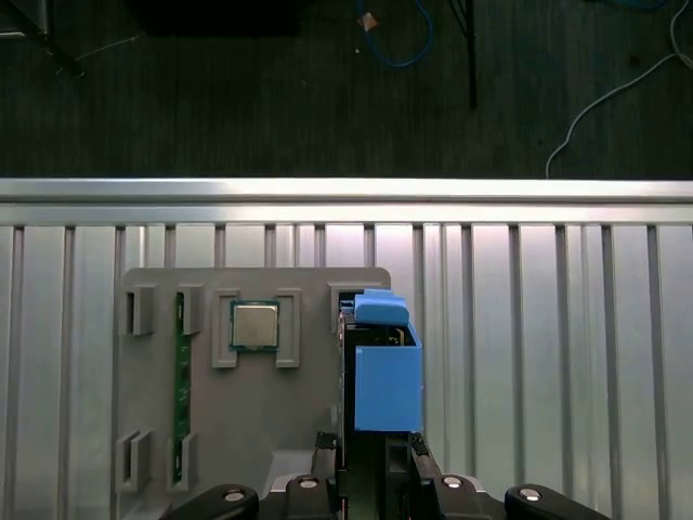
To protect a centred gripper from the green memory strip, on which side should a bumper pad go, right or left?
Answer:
left
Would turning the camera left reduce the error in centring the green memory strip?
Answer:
yes
